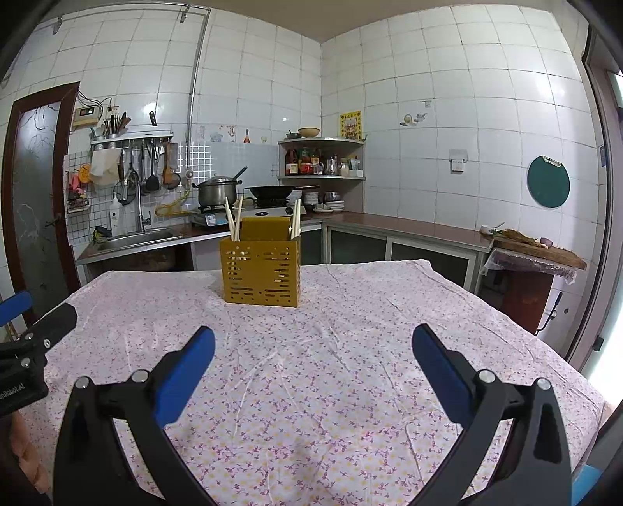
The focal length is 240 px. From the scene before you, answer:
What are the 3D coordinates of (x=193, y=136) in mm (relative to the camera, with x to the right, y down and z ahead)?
(-850, -848, 1415)

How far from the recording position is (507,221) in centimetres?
120.2

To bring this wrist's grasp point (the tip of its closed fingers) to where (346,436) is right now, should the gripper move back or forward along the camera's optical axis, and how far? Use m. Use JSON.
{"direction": "forward", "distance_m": 0.057}

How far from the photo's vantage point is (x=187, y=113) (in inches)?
52.35

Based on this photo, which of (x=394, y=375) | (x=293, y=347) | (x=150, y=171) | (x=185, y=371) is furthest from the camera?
(x=150, y=171)

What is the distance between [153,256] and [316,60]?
2464 millimetres

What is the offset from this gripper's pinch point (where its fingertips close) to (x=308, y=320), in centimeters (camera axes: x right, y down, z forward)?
(-0.8, 7.7, 27.9)

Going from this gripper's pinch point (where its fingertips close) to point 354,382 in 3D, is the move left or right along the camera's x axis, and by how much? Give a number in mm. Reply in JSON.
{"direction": "right", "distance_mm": 51}

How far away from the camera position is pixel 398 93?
1.556 metres

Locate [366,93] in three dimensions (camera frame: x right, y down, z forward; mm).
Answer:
(483, -1448, 1762)

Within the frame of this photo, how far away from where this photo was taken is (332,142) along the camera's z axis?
1.892 m

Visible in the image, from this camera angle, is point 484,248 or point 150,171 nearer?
point 484,248

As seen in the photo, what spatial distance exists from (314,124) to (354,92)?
0.534 m

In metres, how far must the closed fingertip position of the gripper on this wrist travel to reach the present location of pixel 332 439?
0.155

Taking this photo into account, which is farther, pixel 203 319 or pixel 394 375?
pixel 203 319

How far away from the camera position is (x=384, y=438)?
0.587 ft

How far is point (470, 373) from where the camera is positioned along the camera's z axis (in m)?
0.063

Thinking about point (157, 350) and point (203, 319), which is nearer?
point (157, 350)

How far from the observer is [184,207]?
1.502 m

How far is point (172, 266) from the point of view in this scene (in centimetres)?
110.5

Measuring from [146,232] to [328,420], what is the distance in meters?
1.430

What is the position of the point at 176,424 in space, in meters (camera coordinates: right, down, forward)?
(-0.146, 0.182, 0.177)

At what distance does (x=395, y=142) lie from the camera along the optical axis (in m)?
1.712

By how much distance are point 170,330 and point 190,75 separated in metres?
1.841

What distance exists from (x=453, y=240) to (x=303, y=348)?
102.6cm

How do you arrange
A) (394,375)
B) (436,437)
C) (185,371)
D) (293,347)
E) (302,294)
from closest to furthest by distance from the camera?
(185,371)
(436,437)
(394,375)
(293,347)
(302,294)

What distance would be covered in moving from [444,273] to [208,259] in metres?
1.239
